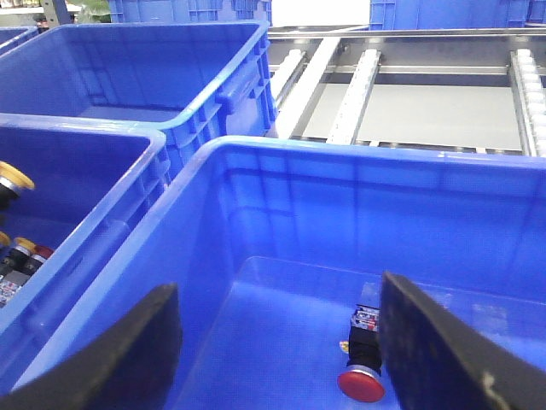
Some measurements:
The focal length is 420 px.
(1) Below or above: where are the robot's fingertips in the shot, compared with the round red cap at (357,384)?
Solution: above
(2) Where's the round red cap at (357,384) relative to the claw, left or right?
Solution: right
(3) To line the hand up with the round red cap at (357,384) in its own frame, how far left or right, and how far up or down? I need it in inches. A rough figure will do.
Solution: right by 3, down by 7
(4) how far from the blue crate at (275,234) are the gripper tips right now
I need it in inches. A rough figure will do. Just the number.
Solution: 12
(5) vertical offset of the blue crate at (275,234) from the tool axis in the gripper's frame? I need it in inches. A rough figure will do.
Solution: down by 5
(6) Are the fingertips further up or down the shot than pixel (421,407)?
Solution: up
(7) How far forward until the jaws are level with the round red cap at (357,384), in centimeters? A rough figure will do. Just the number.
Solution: 16
